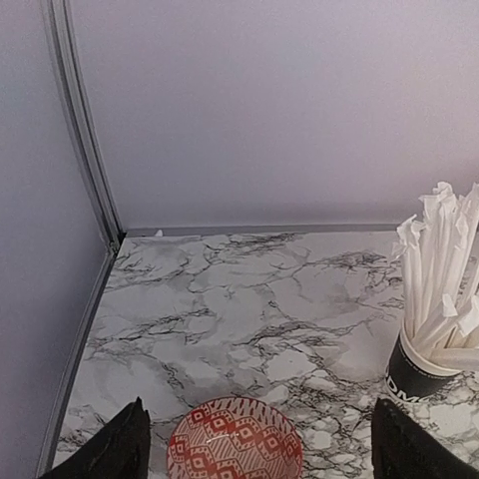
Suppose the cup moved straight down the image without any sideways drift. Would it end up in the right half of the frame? Yes.
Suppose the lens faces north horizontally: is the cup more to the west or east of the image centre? East.
